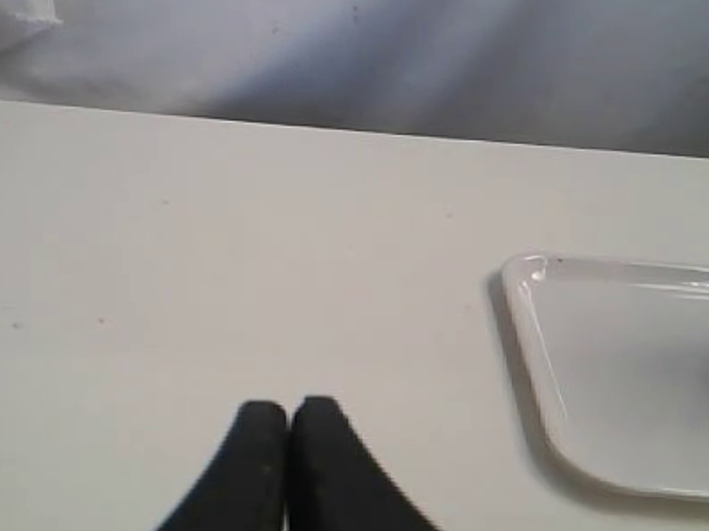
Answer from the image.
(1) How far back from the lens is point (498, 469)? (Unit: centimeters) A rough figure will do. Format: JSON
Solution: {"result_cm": 40}
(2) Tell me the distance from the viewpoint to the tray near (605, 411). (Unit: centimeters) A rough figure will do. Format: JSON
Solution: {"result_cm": 44}
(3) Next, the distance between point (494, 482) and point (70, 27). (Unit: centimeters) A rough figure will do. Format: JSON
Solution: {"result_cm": 66}
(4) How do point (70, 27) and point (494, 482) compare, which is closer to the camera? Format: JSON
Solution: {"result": "point (494, 482)"}
